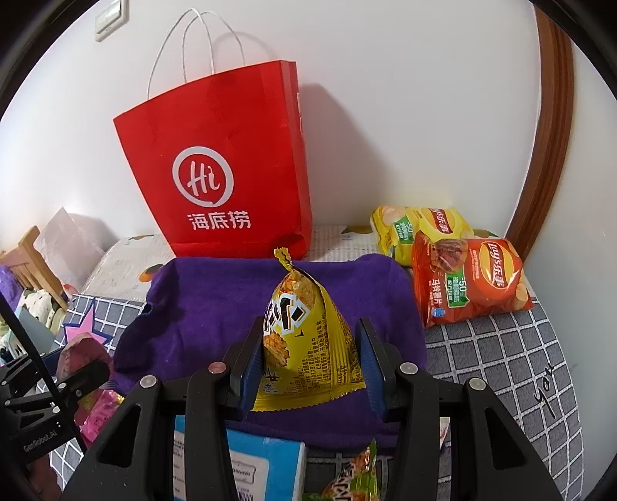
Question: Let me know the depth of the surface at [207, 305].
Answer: Around 295 mm.

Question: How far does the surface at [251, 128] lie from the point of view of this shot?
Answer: Around 203 mm.

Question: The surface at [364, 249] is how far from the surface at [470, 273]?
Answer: Around 170 mm.

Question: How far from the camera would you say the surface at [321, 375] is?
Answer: Around 98 mm.

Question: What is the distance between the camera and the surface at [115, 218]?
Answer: Around 414 mm.

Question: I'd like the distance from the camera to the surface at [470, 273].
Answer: Around 239 mm.

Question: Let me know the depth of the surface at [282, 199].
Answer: Around 265 mm.

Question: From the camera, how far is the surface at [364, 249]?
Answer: Around 367 mm.

